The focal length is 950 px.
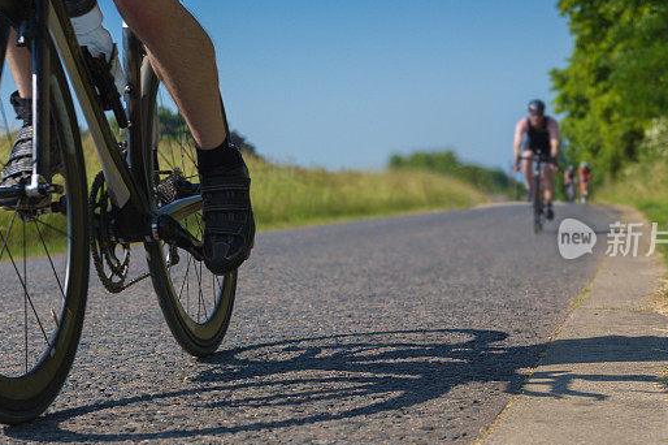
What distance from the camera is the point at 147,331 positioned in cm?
393

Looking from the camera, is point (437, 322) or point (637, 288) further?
point (637, 288)

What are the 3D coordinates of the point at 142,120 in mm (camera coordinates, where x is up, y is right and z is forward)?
(339, -638, 3179)

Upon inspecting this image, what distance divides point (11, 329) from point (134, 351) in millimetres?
713

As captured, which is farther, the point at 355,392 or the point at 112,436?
the point at 355,392

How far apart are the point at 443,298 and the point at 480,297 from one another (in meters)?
0.20

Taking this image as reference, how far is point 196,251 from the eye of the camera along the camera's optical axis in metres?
3.08

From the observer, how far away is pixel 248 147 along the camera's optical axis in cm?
386

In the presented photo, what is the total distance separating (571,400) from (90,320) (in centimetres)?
242

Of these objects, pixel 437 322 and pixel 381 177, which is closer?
pixel 437 322

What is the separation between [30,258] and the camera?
3853mm

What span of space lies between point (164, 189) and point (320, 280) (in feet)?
9.06

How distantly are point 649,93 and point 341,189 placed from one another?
325 inches

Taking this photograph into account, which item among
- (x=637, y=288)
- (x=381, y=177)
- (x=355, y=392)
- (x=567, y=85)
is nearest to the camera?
(x=355, y=392)

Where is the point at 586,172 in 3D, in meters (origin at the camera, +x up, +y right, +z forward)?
(2.17, 10.96, 41.54)

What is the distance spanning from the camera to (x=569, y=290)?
528 cm

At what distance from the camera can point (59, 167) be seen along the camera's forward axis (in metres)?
2.44

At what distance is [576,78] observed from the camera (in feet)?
135

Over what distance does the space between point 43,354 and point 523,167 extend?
1151cm

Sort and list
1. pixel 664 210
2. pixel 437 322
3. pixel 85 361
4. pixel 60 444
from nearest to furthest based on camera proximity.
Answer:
pixel 60 444
pixel 85 361
pixel 437 322
pixel 664 210

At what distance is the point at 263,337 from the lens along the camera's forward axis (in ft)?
12.3

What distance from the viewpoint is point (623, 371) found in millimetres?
2852

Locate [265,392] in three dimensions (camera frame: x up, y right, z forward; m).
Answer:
(-0.49, -0.20, 2.75)
